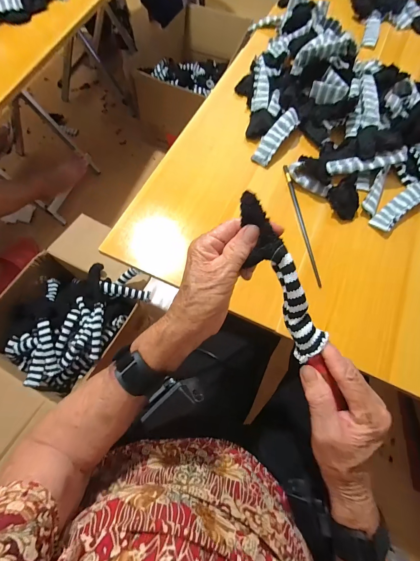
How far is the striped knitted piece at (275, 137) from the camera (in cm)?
51.2
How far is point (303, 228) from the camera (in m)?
0.46
